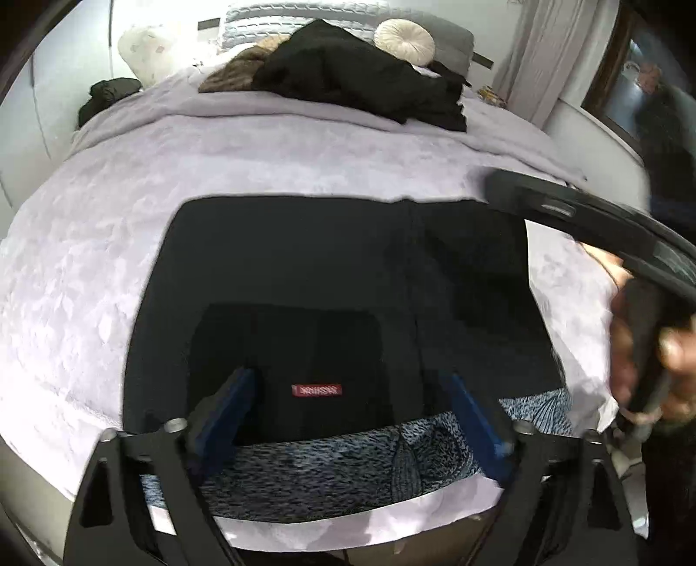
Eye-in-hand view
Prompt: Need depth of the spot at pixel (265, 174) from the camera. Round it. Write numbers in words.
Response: Twenty-six centimetres

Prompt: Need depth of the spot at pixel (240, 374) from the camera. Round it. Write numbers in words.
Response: Ten centimetres

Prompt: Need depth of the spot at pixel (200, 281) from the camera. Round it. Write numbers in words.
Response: Thirteen centimetres

